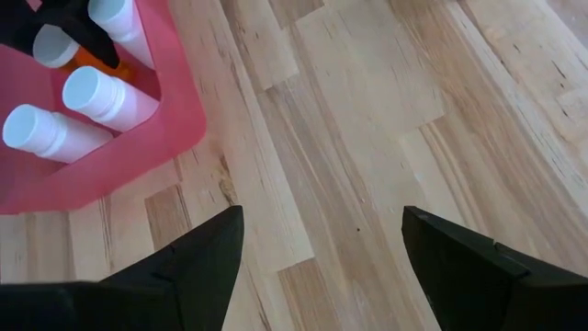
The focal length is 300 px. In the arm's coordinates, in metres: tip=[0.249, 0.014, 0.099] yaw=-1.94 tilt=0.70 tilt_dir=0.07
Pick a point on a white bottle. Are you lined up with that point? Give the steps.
White bottle: pixel (41, 132)
Going straight down, the gripper lands at: (366, 230)
Gap right in the image ≈ -0.234 m
Gap up in the image ≈ 0.073 m
Image right, in the arm's axes = (cos(yaw), sin(yaw)) = (cos(-1.94), sin(-1.94)) = (-0.361, -0.933)
Image up, in the arm's axes = (-sin(yaw), cos(yaw)) = (0.933, -0.361)
Move = gap right · image right + gap up · image up = -0.234 · (-0.361, -0.933) + 0.073 · (0.933, -0.361) = (0.153, 0.192) m
Goal = tip + move = (0.249, 0.014) + (0.153, 0.192) = (0.402, 0.206) m
Length of the move = √(0.153² + 0.192²) = 0.246 m
Lined up (within 0.02 m)? 0.246 ≥ 0.02, so no
